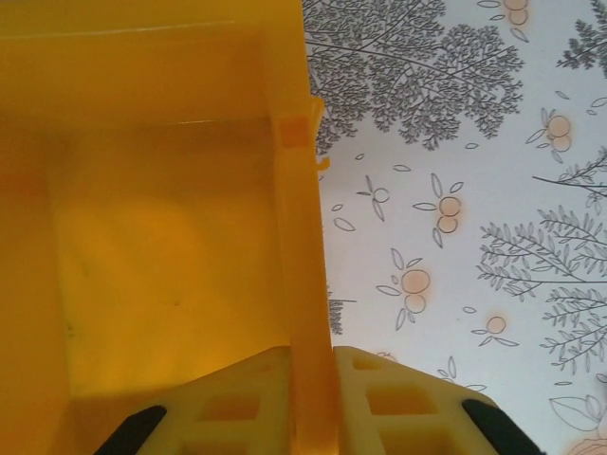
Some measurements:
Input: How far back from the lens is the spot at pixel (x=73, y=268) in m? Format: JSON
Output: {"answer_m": 0.153}
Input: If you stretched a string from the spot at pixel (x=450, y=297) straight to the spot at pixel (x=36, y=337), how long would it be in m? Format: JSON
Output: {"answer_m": 0.171}
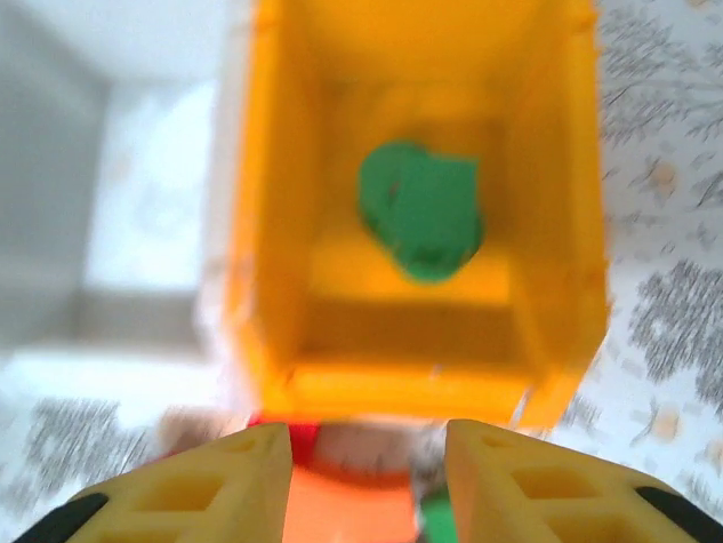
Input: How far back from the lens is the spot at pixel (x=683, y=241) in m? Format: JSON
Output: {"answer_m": 0.212}
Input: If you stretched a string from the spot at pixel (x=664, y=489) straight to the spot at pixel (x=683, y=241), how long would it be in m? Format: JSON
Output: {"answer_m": 0.192}
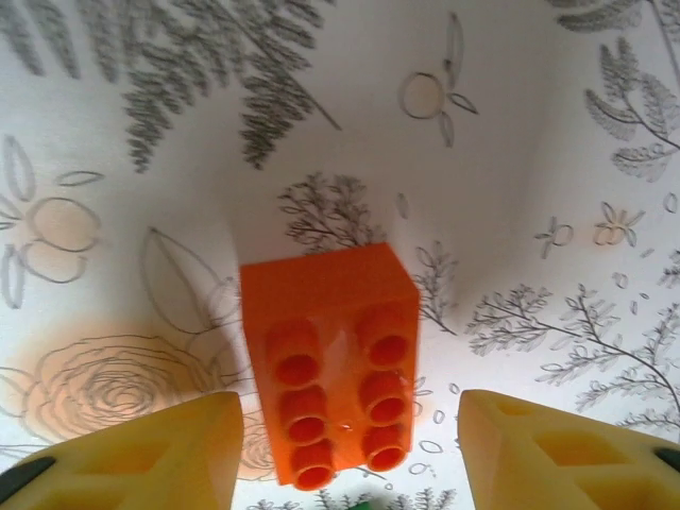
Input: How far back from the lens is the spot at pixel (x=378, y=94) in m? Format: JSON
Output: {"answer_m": 0.073}
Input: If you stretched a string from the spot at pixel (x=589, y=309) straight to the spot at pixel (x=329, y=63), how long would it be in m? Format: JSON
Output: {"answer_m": 0.099}
